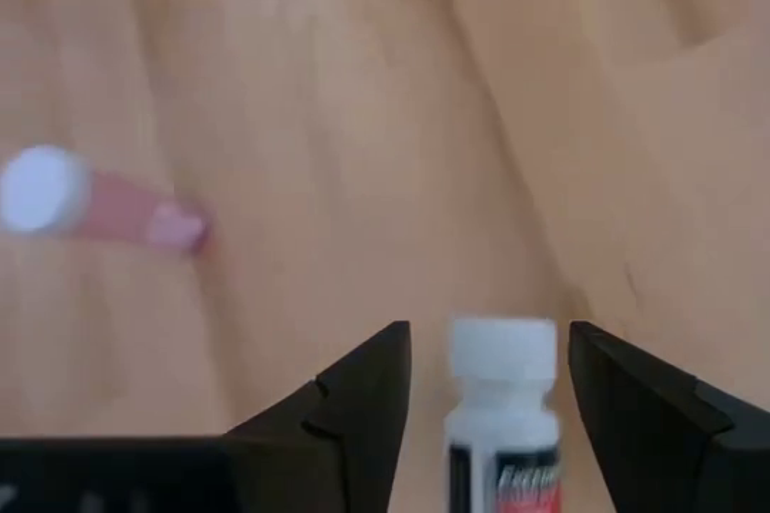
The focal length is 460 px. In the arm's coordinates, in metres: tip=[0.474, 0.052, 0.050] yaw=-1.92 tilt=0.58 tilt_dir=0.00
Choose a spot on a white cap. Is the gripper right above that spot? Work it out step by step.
White cap: pixel (44, 183)
Where the gripper would land: (514, 342)
Gap right in the picture ≈ -0.133 m
Gap up in the picture ≈ 0.045 m
Picture right, in the arm's axes = (cos(yaw), sin(yaw)) = (cos(-1.92), sin(-1.92)) = (-0.342, -0.940)
Picture up, in the arm's axes = (-sin(yaw), cos(yaw)) = (0.940, -0.342)
Move = gap right × picture right + gap up × picture up = -0.133 × (-0.342, -0.940) + 0.045 × (0.940, -0.342) = (0.088, 0.110) m
New position = tip + move = (0.474, 0.052) + (0.088, 0.110) = (0.562, 0.162) m
Length of the move = √(0.088² + 0.110²) = 0.141 m
Lined up (within 0.02 m)? 0.141 ≥ 0.02, so no
